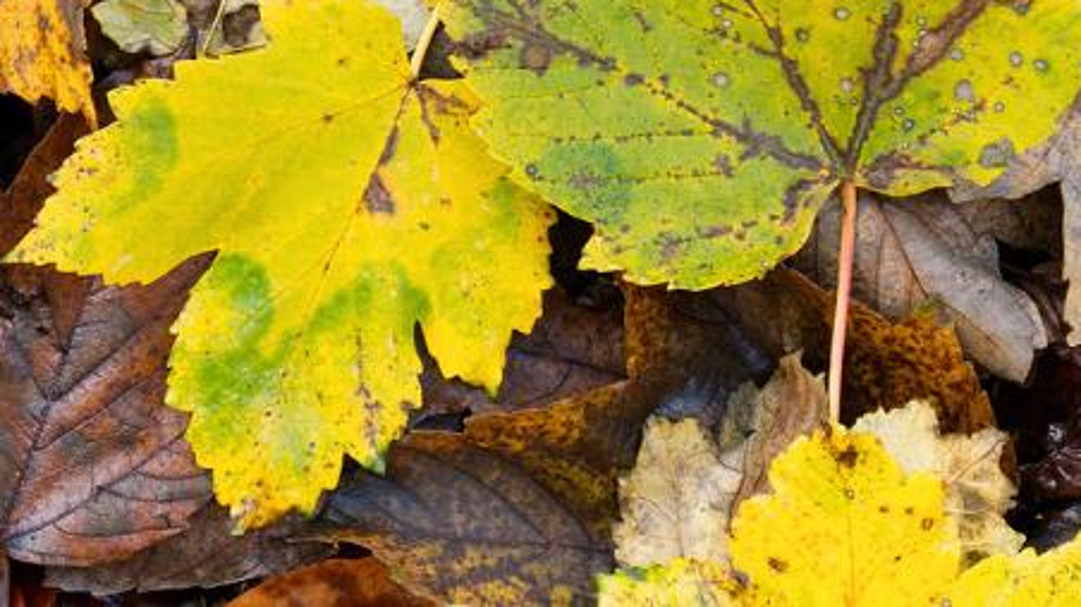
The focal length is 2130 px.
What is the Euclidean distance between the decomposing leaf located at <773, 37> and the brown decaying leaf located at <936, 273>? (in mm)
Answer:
around 69 millimeters
